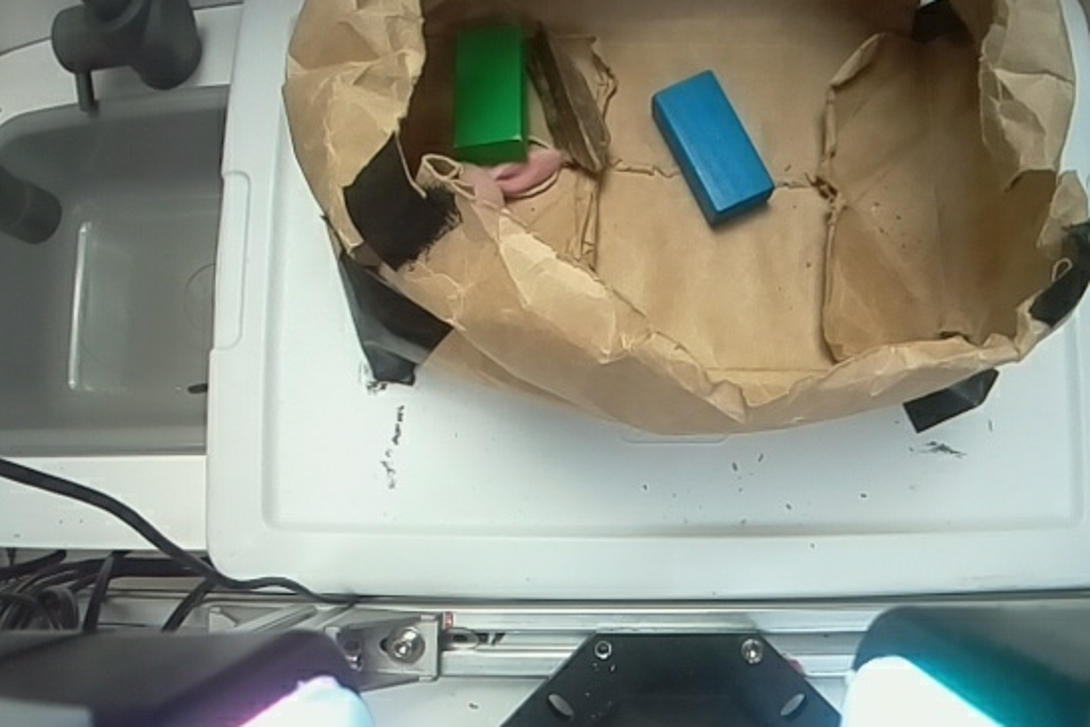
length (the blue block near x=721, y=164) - 6.4 cm
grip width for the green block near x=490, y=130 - 3.0 cm
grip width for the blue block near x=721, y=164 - 3.1 cm
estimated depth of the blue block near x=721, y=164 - 27.8 cm
